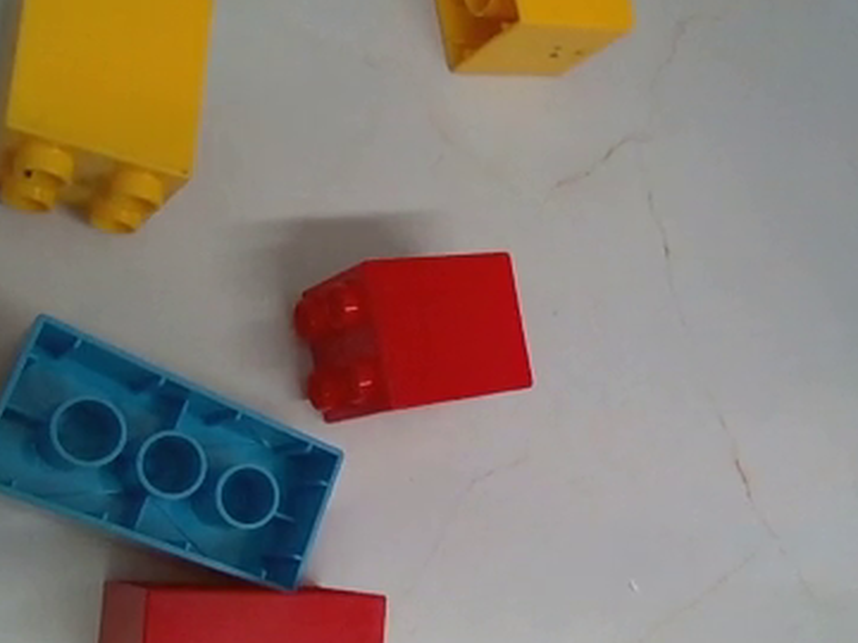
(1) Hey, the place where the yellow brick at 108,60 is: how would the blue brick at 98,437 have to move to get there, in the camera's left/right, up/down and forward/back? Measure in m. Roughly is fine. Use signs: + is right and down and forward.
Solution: (0.00, -0.07, -0.01)
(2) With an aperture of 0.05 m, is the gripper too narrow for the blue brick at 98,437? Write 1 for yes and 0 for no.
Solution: 0
